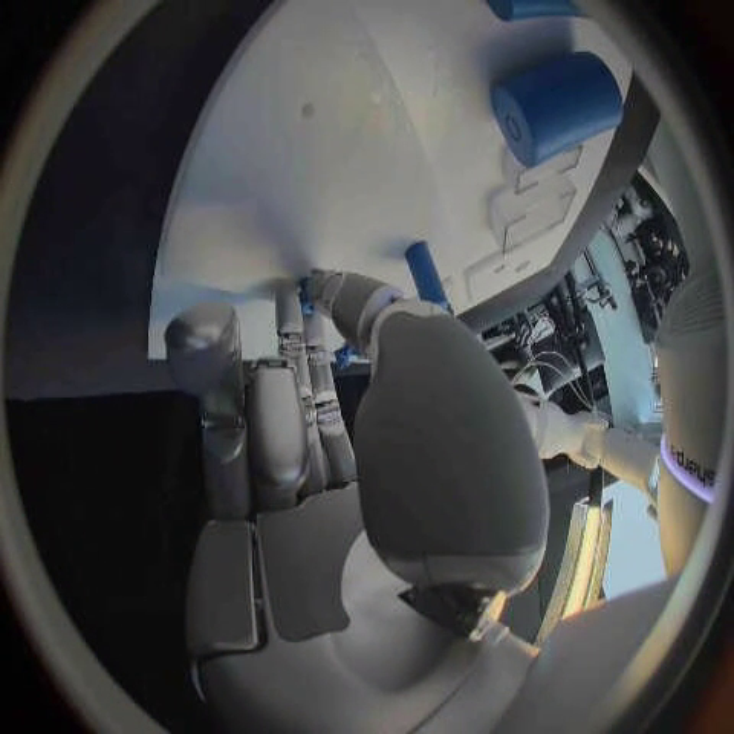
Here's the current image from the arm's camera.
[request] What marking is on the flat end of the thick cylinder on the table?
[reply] It has a small ring-shaped mark on it.
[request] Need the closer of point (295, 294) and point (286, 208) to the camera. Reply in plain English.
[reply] Point (286, 208) is nearer the lens.
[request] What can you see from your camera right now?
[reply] A grey robotic hand reaches over a pale tabletop with cylindrical objects on it, with part of another robot and some cluttered equipment off to the right.
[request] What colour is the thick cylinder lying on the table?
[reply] The thick cylinder is blue.
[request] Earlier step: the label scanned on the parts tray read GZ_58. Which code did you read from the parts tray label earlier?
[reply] GZ_58
